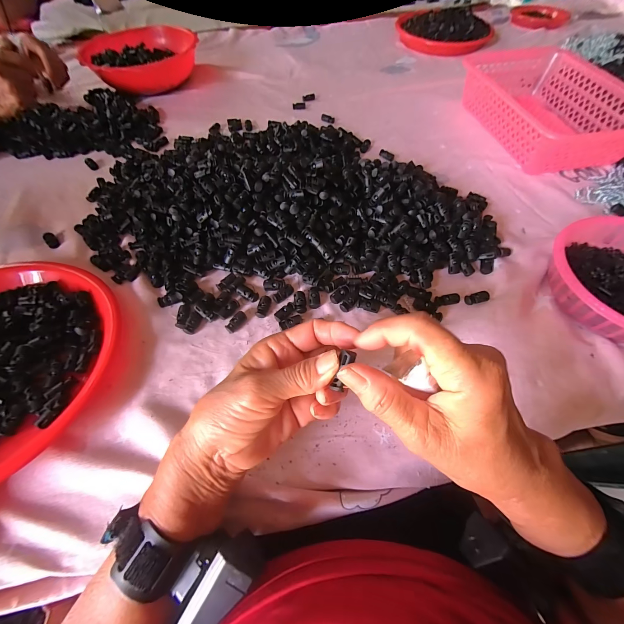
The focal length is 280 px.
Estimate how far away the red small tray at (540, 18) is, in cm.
79.6
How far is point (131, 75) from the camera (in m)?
0.573
